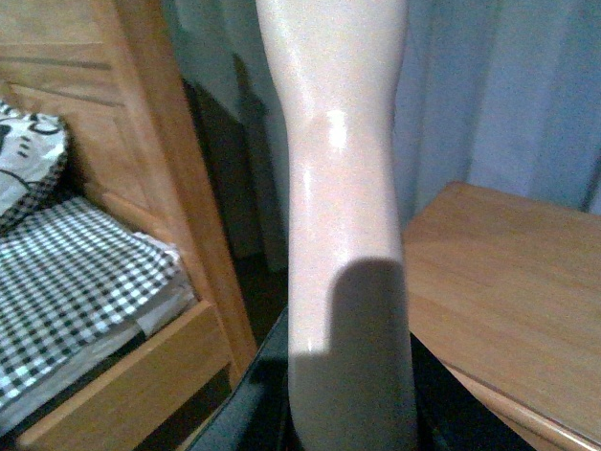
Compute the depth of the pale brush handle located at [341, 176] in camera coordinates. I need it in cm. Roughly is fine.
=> About 8 cm.
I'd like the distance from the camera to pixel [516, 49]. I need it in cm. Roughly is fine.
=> About 60 cm.
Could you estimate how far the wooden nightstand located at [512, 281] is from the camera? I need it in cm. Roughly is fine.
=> About 54 cm.
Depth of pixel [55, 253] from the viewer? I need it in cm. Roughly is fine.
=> About 58 cm.
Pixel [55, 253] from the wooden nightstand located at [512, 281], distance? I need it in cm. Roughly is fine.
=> About 68 cm.
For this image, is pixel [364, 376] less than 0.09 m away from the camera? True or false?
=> True.
